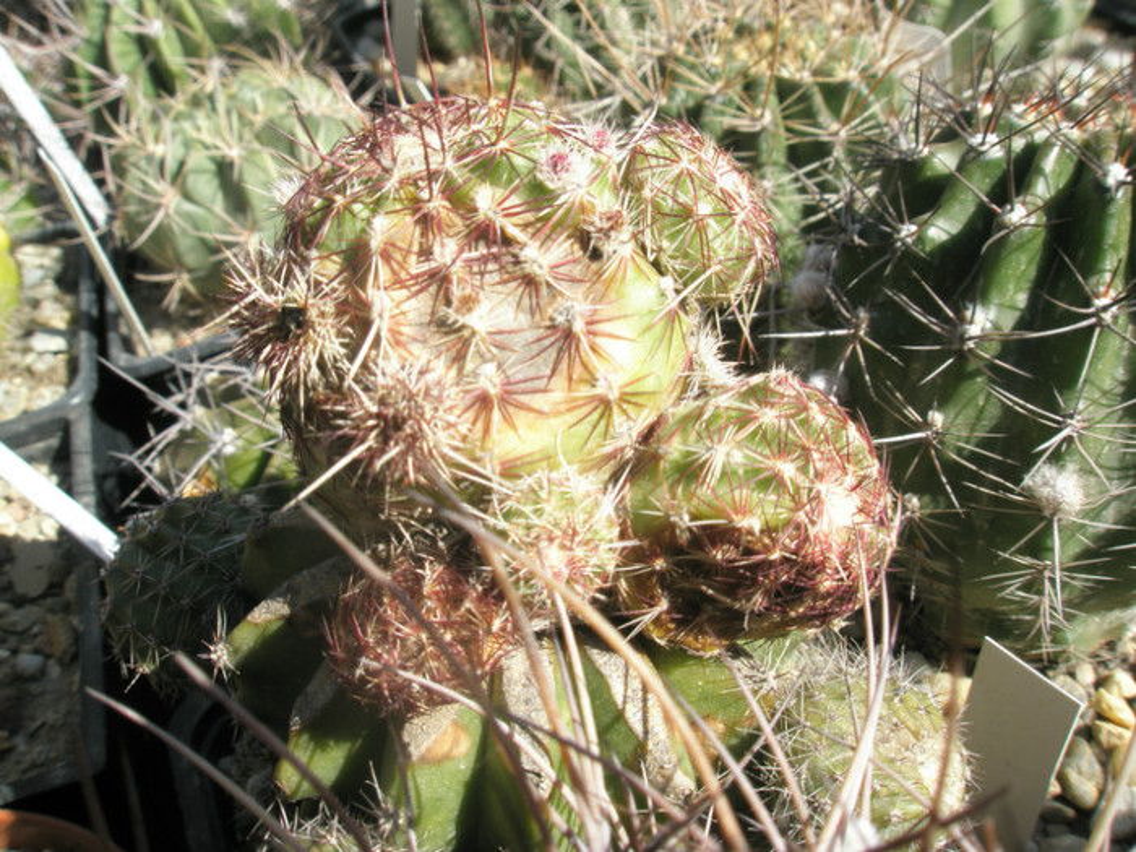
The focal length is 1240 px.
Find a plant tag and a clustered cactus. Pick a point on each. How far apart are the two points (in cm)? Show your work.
Plant tag: at (1015, 739), depth ≈ 18.4 cm
Clustered cactus: at (531, 473), depth ≈ 15.2 cm
Offset across the image ≈ 8.2 cm
Depth offset = 18.4 - 15.2 = 3.2 cm
Straight-line distance = √(offset across the image² + depth offset²) = √(8.2² + 3.2²) = 8.8 cm
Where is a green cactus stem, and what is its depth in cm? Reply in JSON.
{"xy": [755, 518], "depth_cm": 15.0}
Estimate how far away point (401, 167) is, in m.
0.154
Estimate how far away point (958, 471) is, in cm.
18.8
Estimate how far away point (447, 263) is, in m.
0.148
